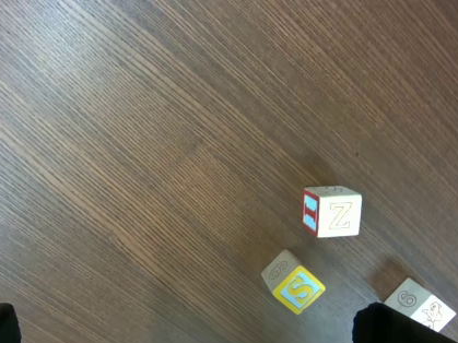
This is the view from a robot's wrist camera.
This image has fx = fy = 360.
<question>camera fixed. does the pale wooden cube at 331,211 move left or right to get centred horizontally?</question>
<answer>left</answer>
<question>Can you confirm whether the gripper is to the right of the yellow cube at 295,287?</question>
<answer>no</answer>
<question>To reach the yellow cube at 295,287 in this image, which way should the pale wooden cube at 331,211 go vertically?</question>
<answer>down</answer>
